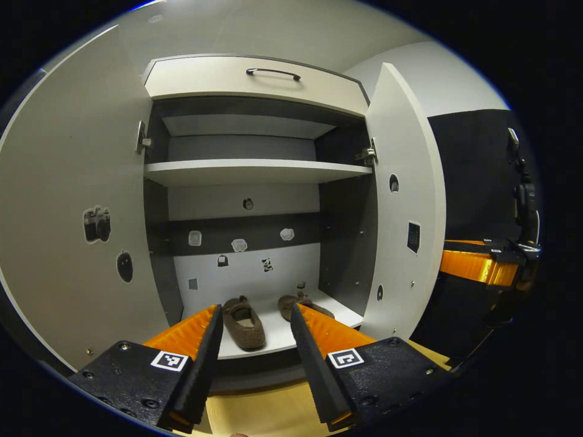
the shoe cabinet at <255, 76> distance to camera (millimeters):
284
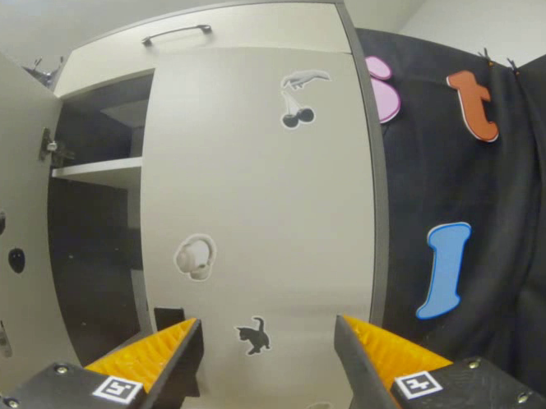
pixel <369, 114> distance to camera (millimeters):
283
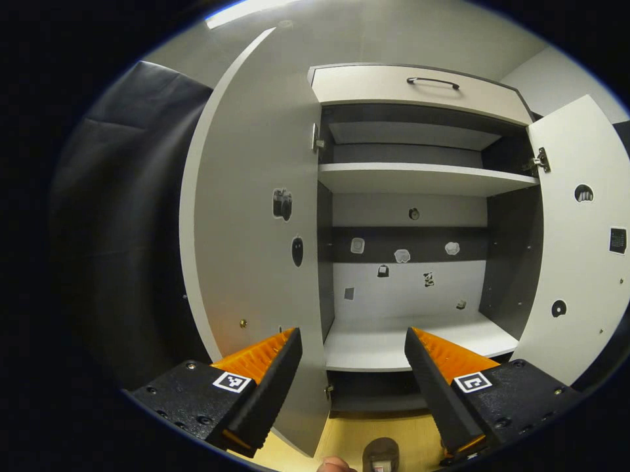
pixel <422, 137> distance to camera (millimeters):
461
